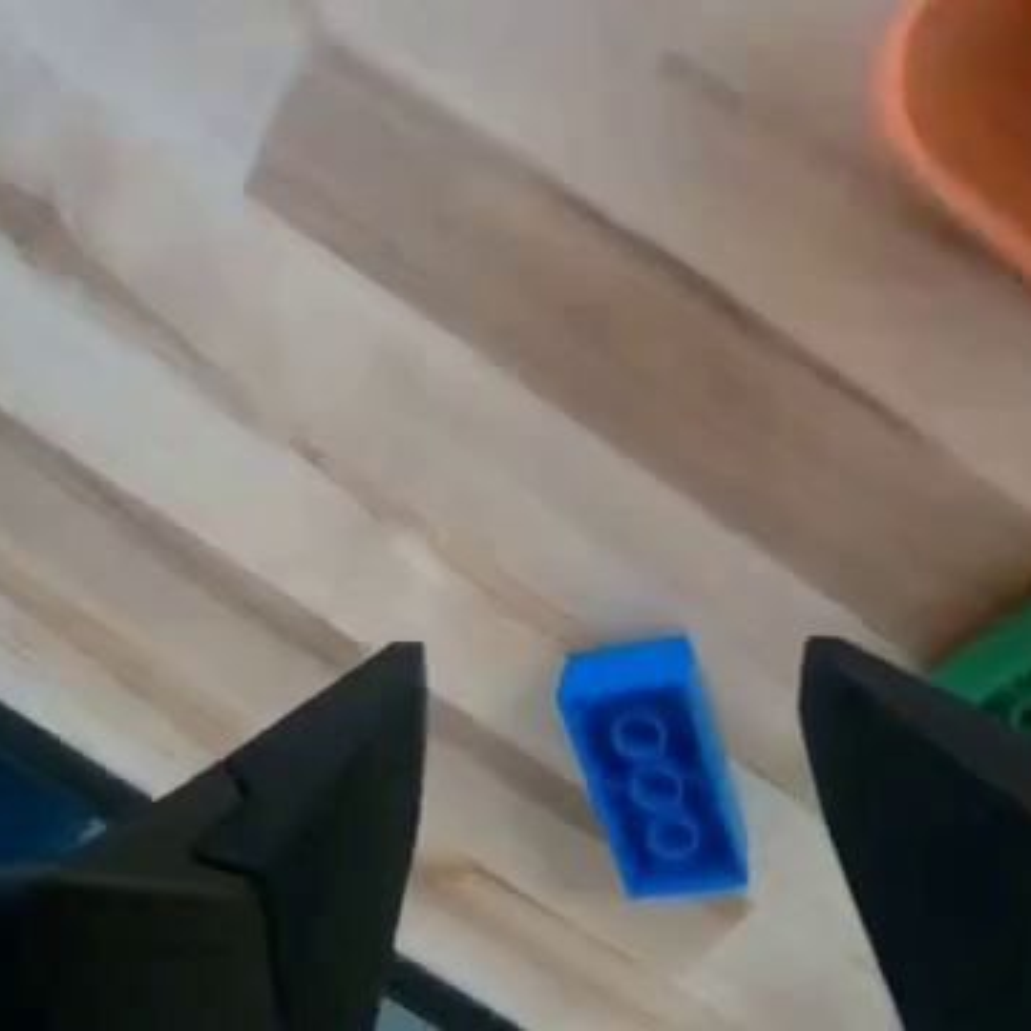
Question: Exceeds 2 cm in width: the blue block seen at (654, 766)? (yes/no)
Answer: yes

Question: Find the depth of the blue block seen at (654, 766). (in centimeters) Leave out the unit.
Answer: 22.7

